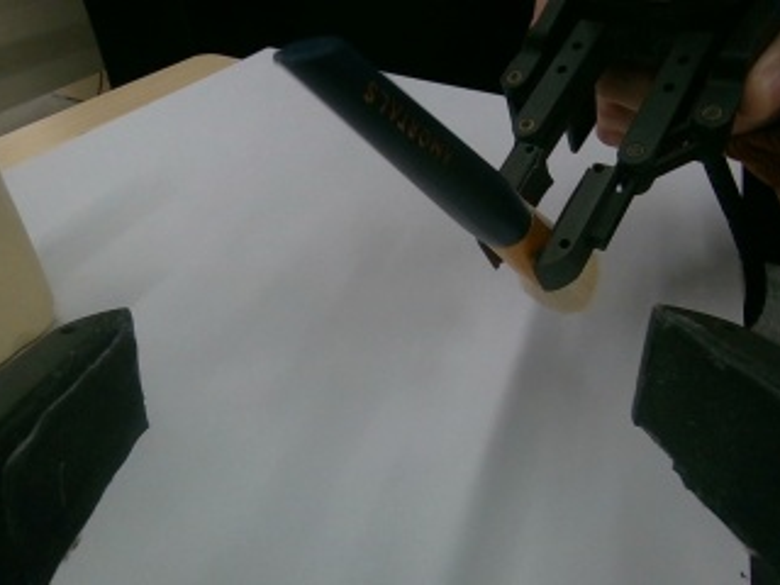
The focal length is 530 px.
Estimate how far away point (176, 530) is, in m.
0.20
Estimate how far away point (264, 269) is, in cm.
32.0
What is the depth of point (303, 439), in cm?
23.2
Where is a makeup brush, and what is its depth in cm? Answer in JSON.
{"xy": [439, 164], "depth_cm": 12.3}
